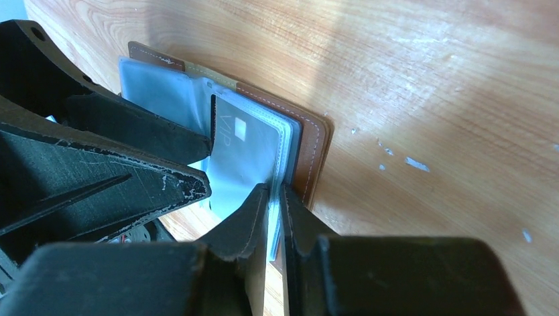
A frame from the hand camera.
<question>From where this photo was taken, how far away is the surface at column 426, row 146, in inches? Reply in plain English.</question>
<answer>Seen from the camera, the surface at column 426, row 146 lies at a depth of 4.0 inches.</answer>
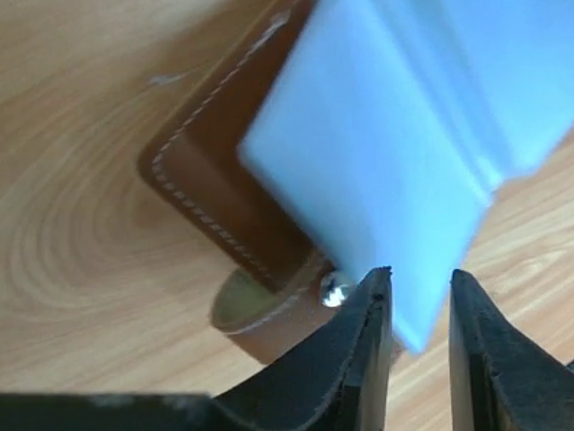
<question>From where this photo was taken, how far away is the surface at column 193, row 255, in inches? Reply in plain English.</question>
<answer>Seen from the camera, the surface at column 193, row 255 lies at a depth of 6.9 inches.</answer>
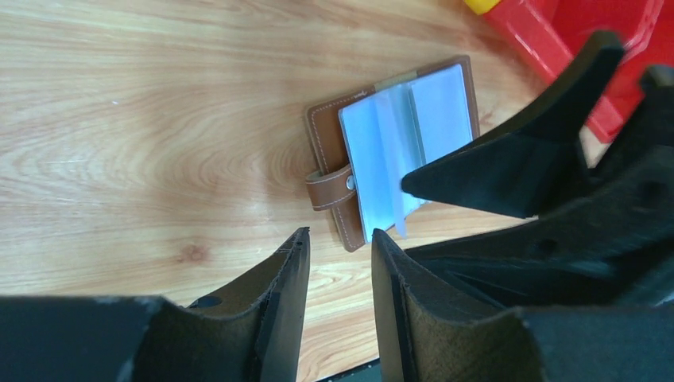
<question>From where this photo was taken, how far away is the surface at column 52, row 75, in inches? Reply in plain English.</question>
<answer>Seen from the camera, the surface at column 52, row 75 lies at a depth of 6.1 inches.</answer>
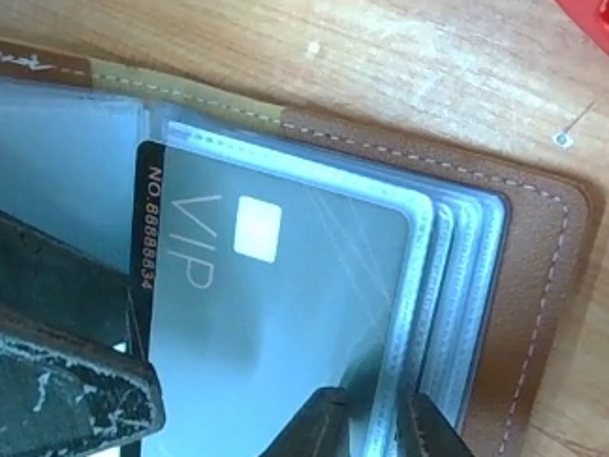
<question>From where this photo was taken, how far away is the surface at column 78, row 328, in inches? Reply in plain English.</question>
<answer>Seen from the camera, the surface at column 78, row 328 lies at a depth of 6.4 inches.</answer>
